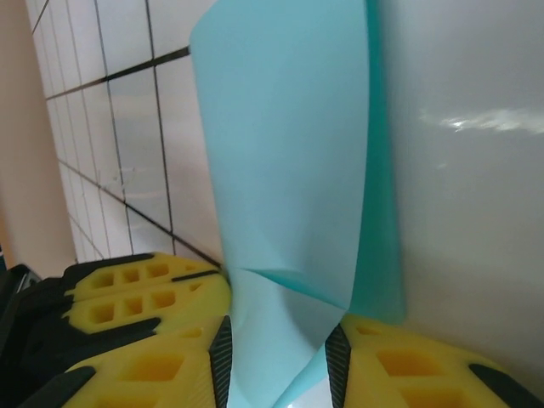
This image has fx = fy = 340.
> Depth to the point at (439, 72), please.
About 69 millimeters.
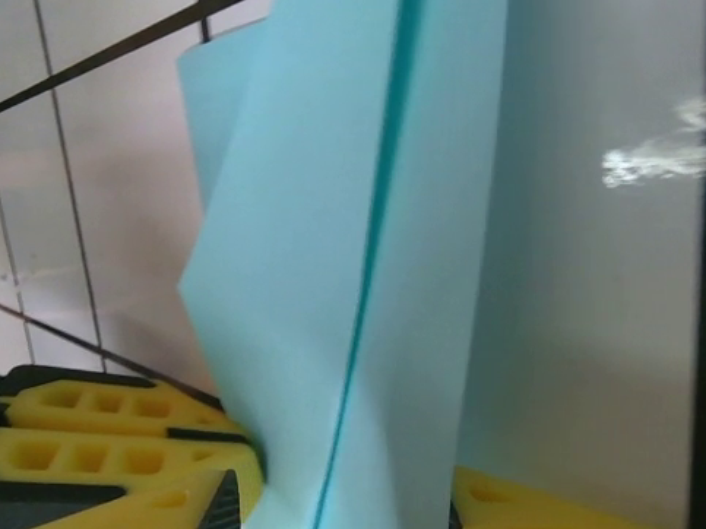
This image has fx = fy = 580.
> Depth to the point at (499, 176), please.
About 87 millimeters.
